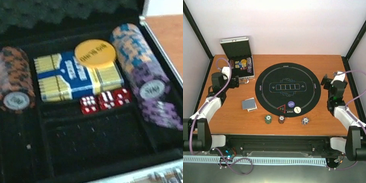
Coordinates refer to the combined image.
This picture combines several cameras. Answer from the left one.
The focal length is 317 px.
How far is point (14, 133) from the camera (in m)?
0.326
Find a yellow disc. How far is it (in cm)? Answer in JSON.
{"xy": [94, 54], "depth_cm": 36.3}
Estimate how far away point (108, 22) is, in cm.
38.6
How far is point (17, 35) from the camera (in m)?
0.373
